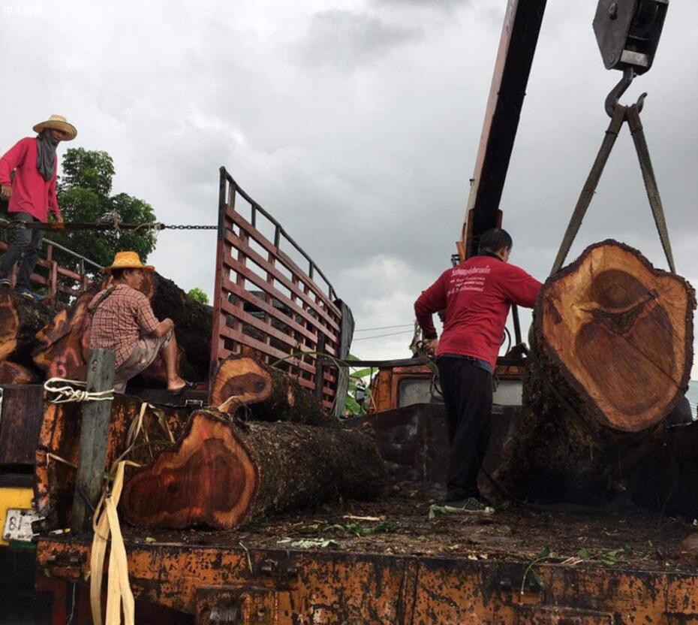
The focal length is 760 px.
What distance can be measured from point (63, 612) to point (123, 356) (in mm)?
2473

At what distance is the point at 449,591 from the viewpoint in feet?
7.01

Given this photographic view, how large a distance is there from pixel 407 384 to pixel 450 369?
1.44 m

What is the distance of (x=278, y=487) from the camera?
3105 mm

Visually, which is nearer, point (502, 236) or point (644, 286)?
point (644, 286)

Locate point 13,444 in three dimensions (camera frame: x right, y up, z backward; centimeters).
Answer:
(-135, -53, -308)

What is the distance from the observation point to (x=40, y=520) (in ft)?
8.55

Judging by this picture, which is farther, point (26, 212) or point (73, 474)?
point (26, 212)

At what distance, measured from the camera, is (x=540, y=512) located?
3.69 meters

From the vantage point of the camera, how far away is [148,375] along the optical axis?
5348mm

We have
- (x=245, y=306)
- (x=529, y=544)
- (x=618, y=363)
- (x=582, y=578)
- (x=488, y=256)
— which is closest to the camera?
(x=582, y=578)

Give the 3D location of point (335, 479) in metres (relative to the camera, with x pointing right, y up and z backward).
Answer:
(-0.07, -0.87, -4.00)

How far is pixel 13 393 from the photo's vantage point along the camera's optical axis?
10.2ft

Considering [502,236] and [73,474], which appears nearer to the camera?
[73,474]

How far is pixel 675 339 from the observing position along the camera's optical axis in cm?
319

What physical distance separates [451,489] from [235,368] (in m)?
1.27

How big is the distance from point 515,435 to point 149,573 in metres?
2.04

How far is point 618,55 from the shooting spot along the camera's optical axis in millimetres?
4020

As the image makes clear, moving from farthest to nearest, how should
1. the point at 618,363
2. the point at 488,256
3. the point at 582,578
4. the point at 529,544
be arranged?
the point at 488,256 → the point at 618,363 → the point at 529,544 → the point at 582,578

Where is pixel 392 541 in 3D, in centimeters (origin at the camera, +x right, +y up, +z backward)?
(15, -79, -265)

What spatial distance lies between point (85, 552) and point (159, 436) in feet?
2.62

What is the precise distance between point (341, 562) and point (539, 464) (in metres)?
1.73

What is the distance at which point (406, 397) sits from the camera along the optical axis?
548 centimetres
